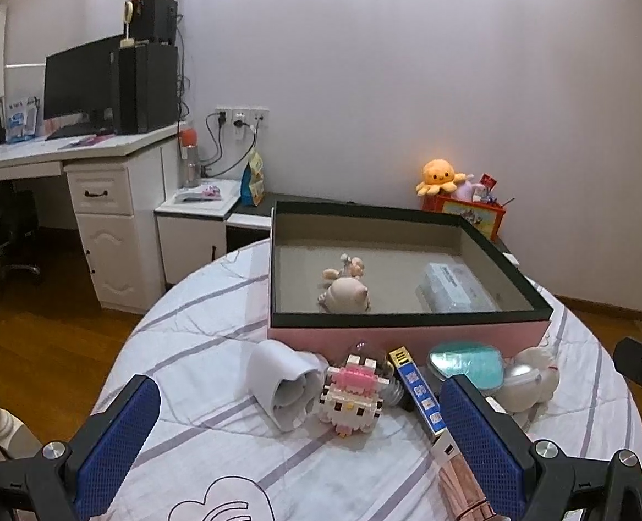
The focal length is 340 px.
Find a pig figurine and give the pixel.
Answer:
(346,293)

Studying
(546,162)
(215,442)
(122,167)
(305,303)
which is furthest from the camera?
(546,162)

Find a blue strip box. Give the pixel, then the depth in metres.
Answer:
(417, 393), 0.232 metres

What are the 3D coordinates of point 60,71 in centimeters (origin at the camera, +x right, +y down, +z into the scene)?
(-124.2, -96.3, 109.6)

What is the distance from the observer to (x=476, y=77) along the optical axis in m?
1.22

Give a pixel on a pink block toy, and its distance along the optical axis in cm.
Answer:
(352,404), 21.2 cm

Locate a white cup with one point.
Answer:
(280, 386)

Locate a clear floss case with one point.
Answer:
[455, 288]

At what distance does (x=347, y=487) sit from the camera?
182mm

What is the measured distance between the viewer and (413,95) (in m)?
1.30

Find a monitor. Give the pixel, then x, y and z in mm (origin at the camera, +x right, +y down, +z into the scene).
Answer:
(84, 82), at (-1077, -860, 1134)

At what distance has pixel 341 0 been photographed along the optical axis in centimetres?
111.0

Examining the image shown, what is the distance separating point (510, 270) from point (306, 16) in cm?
133.4

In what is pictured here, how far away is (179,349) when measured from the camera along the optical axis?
26.7 centimetres

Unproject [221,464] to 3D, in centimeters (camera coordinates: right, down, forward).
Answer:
(-6.3, 13.2, 18.4)

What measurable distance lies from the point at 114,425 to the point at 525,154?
68.58 inches

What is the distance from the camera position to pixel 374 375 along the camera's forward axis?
22.3cm

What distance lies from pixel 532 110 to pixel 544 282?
0.97 metres

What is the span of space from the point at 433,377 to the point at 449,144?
4.518ft

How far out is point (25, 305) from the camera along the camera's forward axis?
3.893ft

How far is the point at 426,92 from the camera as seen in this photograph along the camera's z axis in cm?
128.5

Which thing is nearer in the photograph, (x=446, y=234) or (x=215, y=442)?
(x=215, y=442)

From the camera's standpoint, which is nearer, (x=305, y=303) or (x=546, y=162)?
(x=305, y=303)
